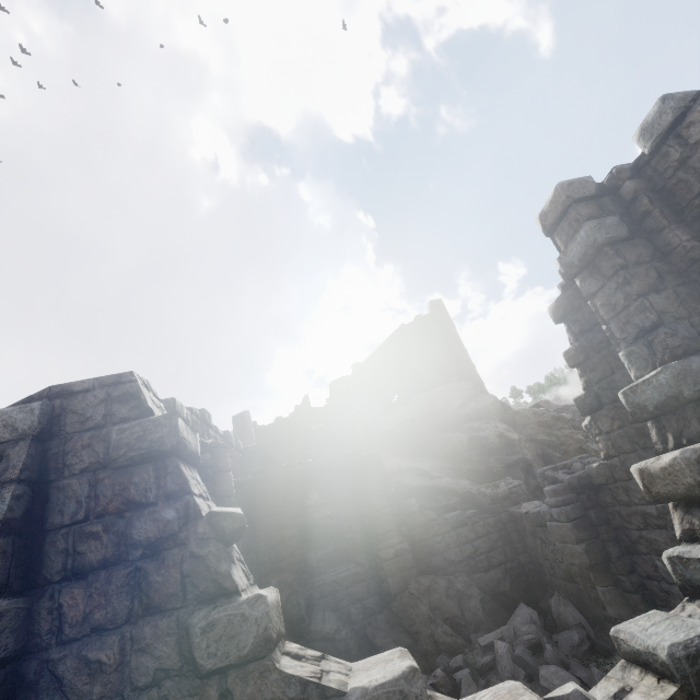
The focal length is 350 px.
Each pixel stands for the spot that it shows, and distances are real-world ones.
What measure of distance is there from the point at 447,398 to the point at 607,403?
16.6 m

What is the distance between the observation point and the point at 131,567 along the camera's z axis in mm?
3281

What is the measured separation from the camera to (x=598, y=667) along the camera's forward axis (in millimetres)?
7918

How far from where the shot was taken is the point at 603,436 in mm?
7484

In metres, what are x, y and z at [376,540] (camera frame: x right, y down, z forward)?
(0.92, 6.57, 12.04)

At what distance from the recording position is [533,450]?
61.5 ft

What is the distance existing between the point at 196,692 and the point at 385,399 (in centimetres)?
2615

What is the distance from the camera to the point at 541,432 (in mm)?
19969

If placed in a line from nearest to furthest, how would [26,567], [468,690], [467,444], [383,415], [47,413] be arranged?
[26,567]
[47,413]
[468,690]
[467,444]
[383,415]

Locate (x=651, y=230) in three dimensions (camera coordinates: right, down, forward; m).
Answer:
(4.58, -1.82, 5.32)

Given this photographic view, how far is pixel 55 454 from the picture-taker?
3729mm

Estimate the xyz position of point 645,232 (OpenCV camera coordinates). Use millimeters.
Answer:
(4567, -1815, 5402)

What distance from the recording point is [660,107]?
5008 millimetres

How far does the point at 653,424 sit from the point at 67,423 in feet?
23.9

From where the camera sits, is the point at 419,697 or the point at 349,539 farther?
the point at 349,539

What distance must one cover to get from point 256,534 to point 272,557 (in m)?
0.94

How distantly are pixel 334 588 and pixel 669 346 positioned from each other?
38.0 ft

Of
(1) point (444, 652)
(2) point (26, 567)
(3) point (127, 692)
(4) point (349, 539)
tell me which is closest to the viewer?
(3) point (127, 692)

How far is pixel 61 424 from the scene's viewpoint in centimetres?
388

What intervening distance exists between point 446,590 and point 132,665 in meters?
10.1

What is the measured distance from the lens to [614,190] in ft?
18.8

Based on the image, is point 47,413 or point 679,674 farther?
point 47,413

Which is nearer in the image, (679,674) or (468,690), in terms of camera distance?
(679,674)
